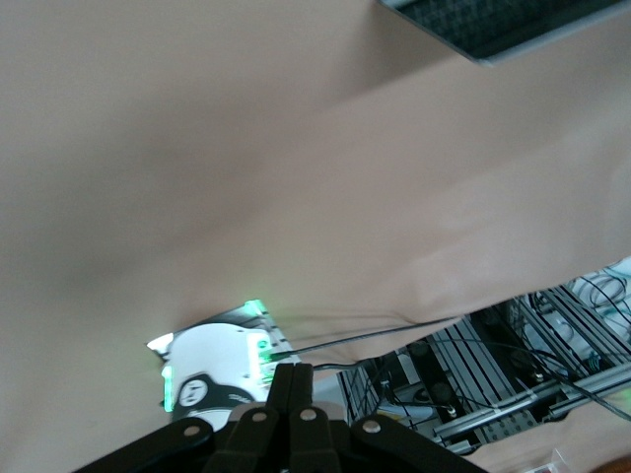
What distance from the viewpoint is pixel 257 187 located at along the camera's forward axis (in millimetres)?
472

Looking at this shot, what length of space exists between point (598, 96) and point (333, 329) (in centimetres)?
51.6

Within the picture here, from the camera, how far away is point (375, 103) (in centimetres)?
44.1

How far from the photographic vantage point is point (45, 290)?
1.616 ft

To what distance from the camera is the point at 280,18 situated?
1.214 ft

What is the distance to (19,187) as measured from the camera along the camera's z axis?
16.16 inches

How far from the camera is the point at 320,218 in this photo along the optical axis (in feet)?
1.71

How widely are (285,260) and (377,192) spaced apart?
161 mm

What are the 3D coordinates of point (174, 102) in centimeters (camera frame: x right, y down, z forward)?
(-15.0, -14.3, 39.5)

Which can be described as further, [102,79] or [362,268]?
[362,268]

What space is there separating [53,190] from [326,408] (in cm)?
42.8

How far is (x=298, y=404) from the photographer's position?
126mm

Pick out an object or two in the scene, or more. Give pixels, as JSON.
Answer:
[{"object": "laptop", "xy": [493, 26]}]

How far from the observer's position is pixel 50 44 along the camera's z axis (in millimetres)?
343

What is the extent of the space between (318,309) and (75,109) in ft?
1.40

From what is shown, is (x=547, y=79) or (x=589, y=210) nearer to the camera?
(x=547, y=79)

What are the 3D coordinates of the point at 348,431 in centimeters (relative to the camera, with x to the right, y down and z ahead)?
(0.9, 5.7, 11.4)

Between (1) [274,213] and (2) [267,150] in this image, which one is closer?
(2) [267,150]
